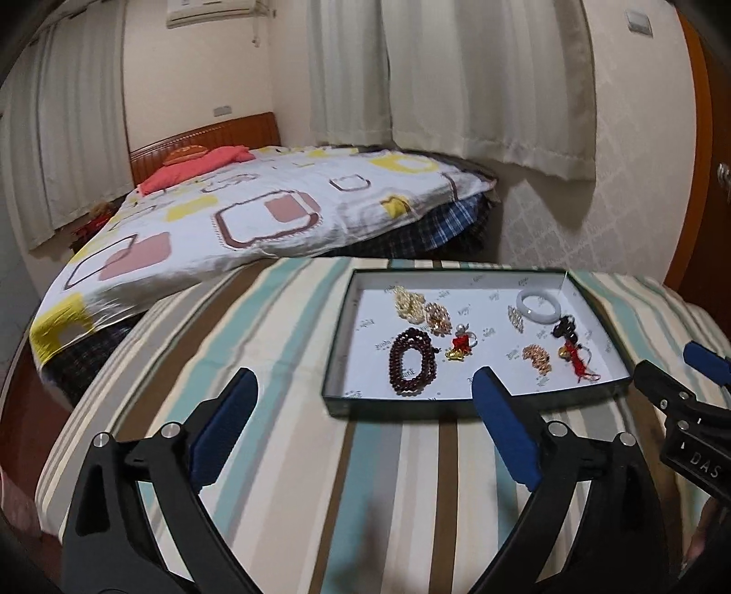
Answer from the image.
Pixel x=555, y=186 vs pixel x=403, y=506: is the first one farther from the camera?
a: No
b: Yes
b
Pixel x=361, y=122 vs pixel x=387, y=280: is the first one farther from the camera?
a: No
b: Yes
b
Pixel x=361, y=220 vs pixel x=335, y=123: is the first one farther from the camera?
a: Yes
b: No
b
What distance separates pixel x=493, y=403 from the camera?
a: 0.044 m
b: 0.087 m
b
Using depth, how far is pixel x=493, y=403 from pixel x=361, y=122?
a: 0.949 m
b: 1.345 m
b
